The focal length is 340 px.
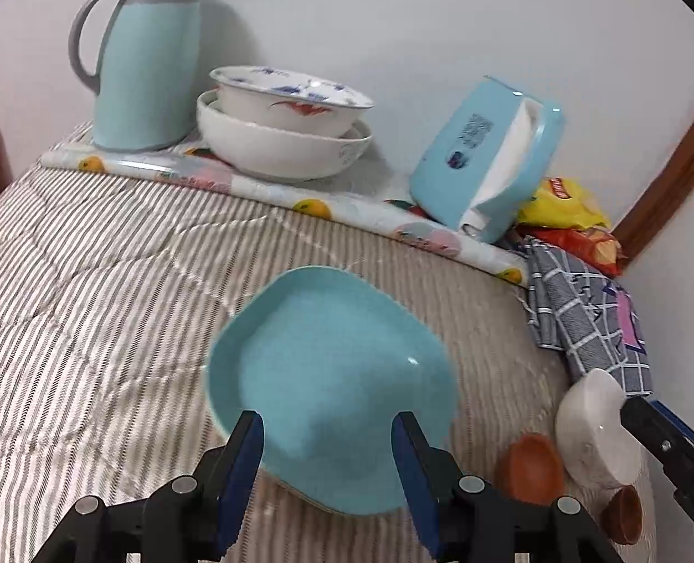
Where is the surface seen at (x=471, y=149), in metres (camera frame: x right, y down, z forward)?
(0.140, -0.153, 0.348)

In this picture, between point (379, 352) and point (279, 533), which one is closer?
point (279, 533)

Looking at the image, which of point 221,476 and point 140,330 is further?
point 140,330

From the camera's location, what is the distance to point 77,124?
342mm

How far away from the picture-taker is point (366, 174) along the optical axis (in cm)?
44.7

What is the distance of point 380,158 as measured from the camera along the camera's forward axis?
0.495m

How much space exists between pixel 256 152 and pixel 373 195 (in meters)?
0.167

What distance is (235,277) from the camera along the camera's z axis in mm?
257

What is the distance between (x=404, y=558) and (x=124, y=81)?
0.485m

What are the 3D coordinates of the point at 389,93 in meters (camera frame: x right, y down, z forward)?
(0.062, -0.267, 0.425)

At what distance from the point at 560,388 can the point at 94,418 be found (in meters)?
0.427

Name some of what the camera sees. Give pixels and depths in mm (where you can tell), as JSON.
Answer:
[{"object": "blue plate", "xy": [328, 386], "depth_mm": 206}, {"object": "blue jug", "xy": [148, 55]}, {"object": "striped quilt", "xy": [73, 303], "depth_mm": 190}, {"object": "fruit-print mat", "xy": [278, 193], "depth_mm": 316}, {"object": "tissue box", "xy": [486, 154], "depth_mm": 339}]

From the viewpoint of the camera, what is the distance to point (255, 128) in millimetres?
267

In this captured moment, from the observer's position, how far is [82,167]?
269 millimetres

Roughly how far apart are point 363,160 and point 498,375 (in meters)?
0.347

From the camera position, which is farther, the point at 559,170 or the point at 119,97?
the point at 559,170

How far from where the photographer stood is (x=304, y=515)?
0.159 metres

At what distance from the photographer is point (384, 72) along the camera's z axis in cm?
40.2
